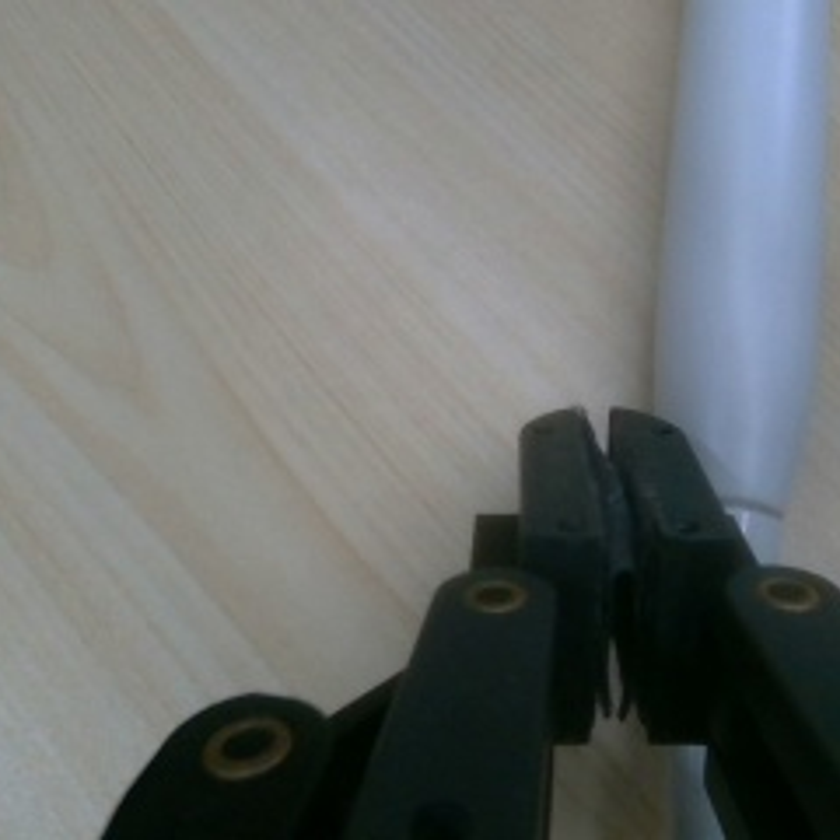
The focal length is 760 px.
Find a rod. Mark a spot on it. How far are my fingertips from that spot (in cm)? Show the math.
Where the fingertips would meet: at (583, 463), depth ≈ 11.2 cm
Rod: at (743, 225), depth ≈ 12.0 cm
Ahead = object depth - fingertip depth = 12.0 - 11.2 = 0.8 cm
Right of the fingertips ≈ 2.6 cm
Down from the fingertips ≈ -3.7 cm
Distance = √(ahead² + right² + down²) = √(0.8² + 2.6² + (-3.7)²) = 4.6 cm
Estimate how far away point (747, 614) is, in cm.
6.7
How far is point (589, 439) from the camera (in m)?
0.095
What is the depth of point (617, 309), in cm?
13.3
